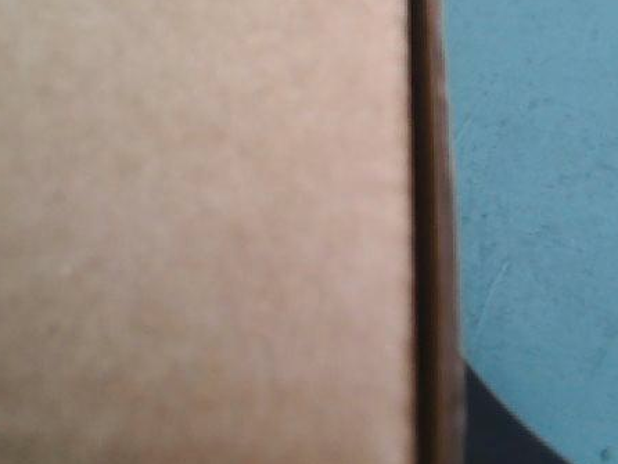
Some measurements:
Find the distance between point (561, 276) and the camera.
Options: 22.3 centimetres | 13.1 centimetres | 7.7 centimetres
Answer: 22.3 centimetres
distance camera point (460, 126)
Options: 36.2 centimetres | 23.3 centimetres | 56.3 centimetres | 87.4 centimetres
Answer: 23.3 centimetres
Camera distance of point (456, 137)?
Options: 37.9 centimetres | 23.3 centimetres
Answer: 23.3 centimetres
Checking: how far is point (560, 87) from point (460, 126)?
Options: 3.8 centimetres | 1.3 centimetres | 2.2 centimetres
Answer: 3.8 centimetres
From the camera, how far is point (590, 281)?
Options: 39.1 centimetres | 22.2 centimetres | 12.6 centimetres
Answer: 22.2 centimetres
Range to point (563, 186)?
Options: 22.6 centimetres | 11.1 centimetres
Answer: 22.6 centimetres
